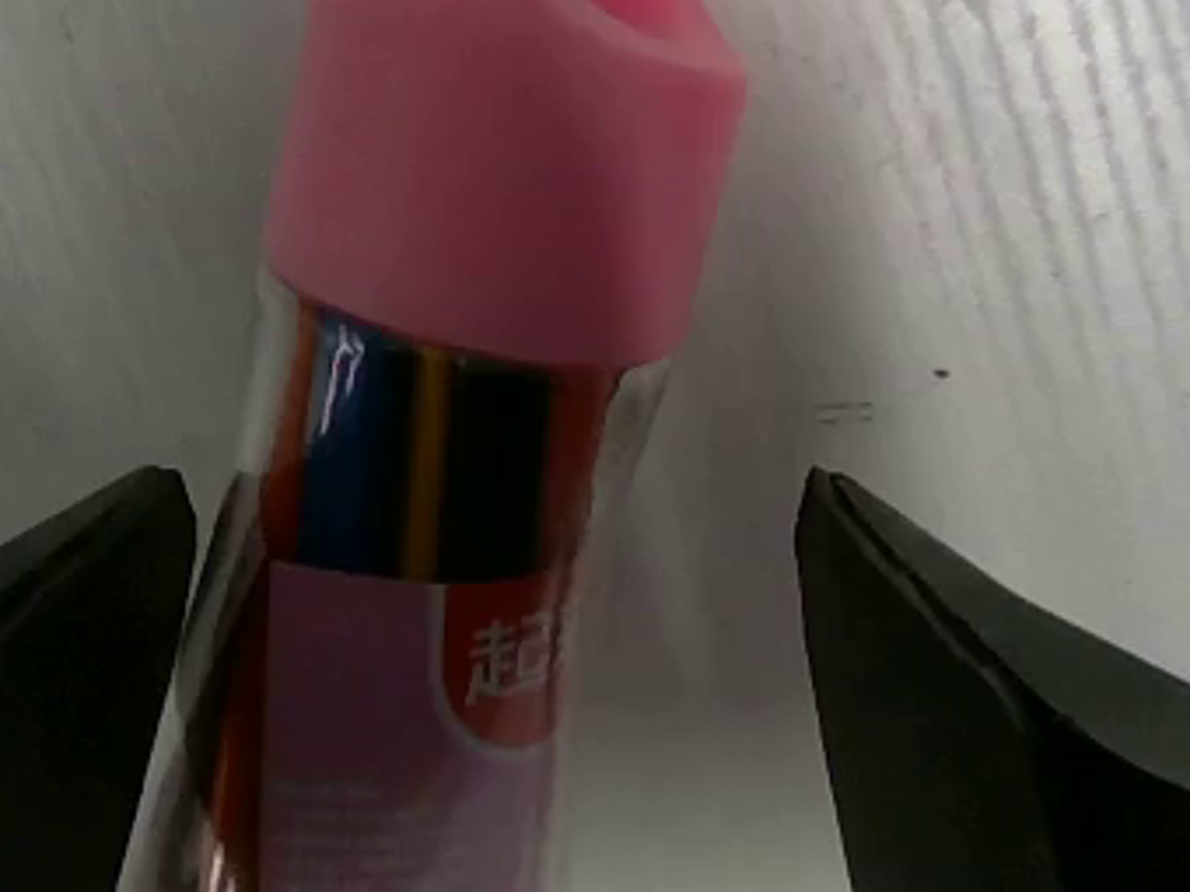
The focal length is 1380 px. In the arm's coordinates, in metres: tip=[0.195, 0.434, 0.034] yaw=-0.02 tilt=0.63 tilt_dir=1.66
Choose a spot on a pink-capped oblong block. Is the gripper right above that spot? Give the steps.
Pink-capped oblong block: at (446, 543)
Going straight down, the gripper lands at: (492, 505)
Error right in the picture ≈ 0.000 m
Error up in the picture ≈ 0.007 m (as if seen from straight overhead; perspective puts the point's pixel below the landing spot)
Picture right, in the arm's axes = (cos(yaw), sin(yaw)) = (cos(-0.02), sin(-0.02)) = (1.000, -0.020)
Picture up, in the arm's axes = (-sin(yaw), cos(yaw)) = (0.020, 1.000)
Move = error right · picture right + error up · picture up = 0.000 · (1.000, -0.020) + 0.007 · (0.020, 1.000) = (0.000, 0.007) m
New position = tip + move = (0.195, 0.434) + (0.000, 0.007) = (0.195, 0.441) m
Distance to move = √(0.000² + 0.007²) = 0.007 m
Lined up (within 0.02 m)? 0.007 < 0.02, so yes
